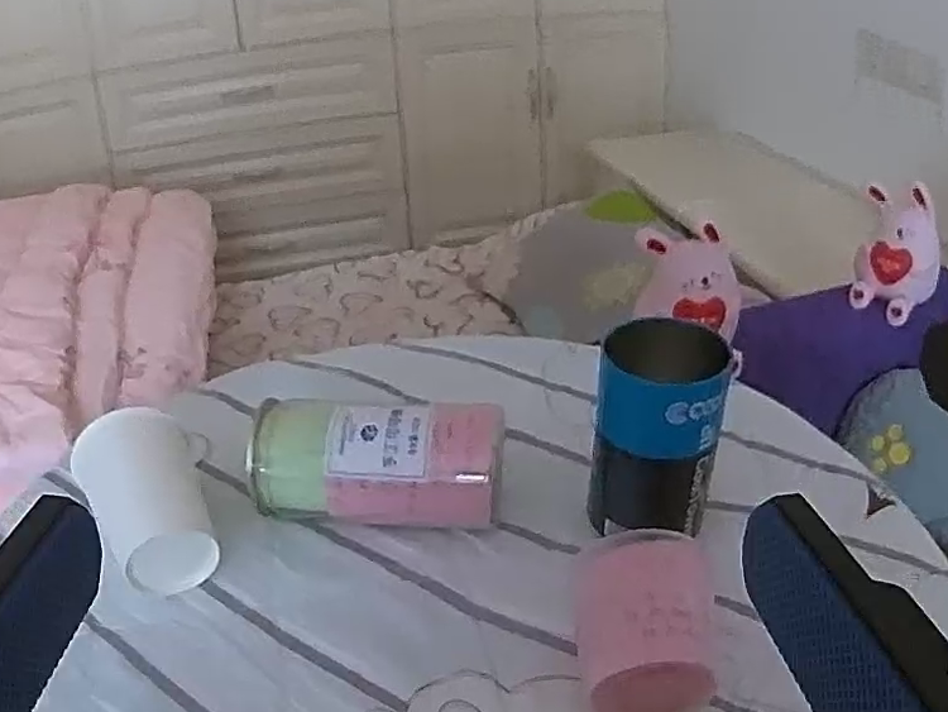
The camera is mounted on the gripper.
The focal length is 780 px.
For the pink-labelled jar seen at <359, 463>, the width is 0.06 meters.
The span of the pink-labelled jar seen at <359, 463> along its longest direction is 0.13 meters.
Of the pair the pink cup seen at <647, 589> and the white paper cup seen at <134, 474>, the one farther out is the white paper cup.
